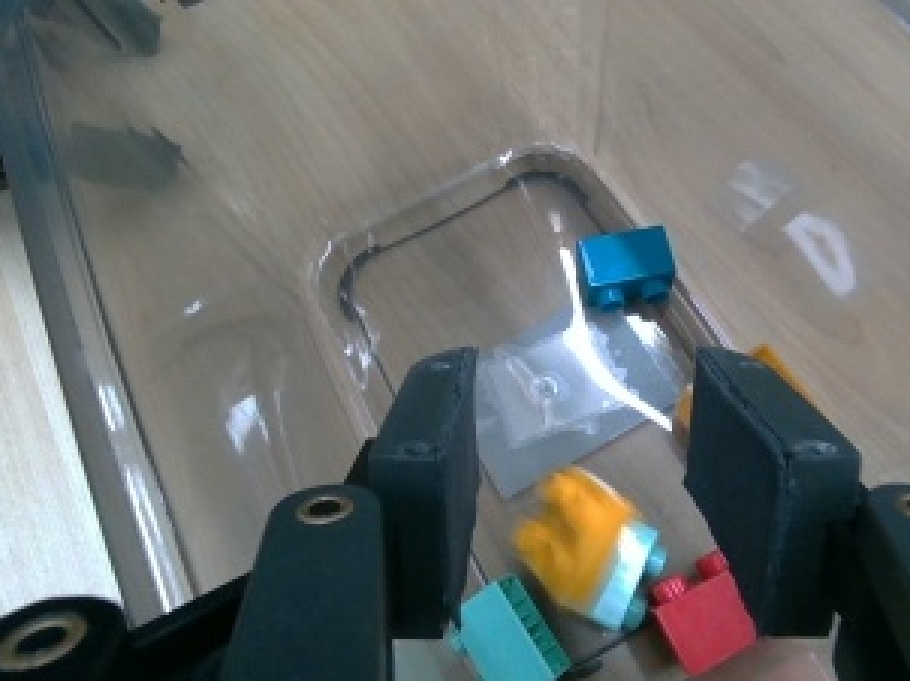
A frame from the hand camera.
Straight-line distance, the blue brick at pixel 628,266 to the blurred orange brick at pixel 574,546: 9.6 cm.
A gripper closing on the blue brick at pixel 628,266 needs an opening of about 3.3 cm.
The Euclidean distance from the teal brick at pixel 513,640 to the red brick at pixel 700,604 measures 5.3 cm.
